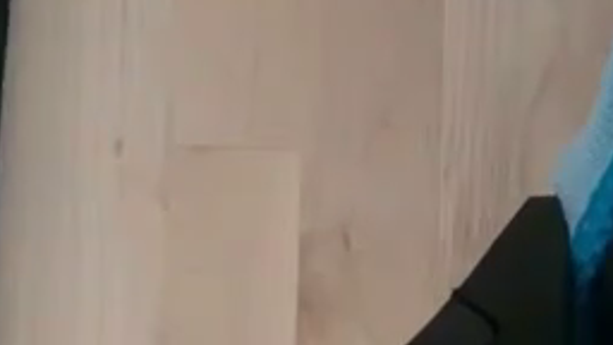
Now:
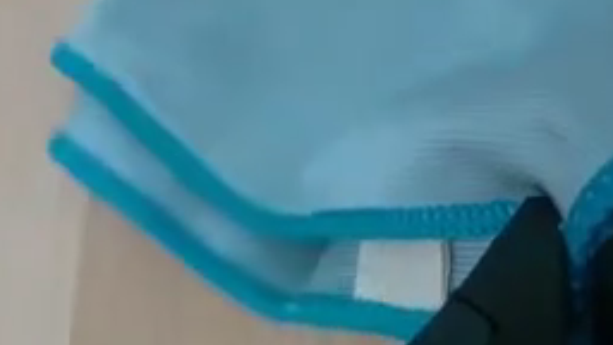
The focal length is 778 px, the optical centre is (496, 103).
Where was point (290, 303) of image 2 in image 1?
out of view
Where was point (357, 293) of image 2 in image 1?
out of view
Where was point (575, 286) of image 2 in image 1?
on the gripper
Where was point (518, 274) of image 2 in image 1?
on the gripper
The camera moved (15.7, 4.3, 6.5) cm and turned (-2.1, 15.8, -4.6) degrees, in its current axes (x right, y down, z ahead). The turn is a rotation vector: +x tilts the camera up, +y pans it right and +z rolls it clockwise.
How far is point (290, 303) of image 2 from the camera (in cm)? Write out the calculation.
Match in image 1: out of view, so can't triangulate
Depth ~ 20.7 cm
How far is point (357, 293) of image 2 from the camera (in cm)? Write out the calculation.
Match in image 1: out of view, so can't triangulate
Depth ~ 20.3 cm
